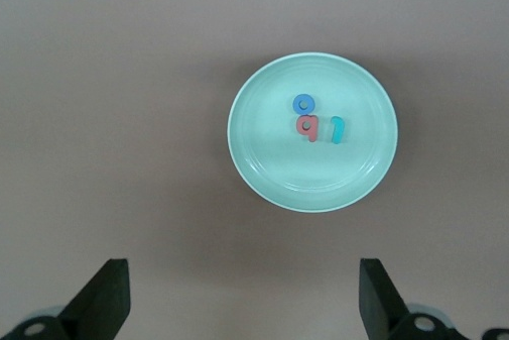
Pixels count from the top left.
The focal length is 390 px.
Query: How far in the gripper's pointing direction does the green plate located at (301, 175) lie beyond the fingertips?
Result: 32.3 cm
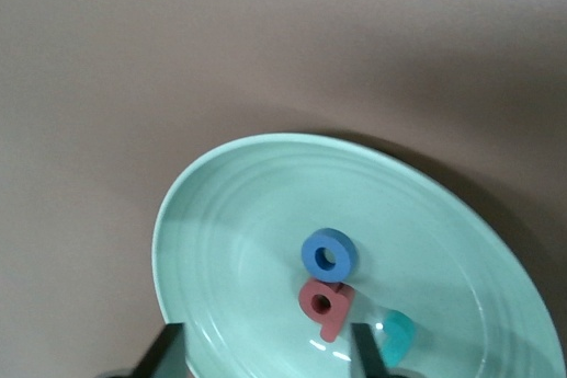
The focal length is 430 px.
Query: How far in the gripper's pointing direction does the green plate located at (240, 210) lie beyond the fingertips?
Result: 4.8 cm
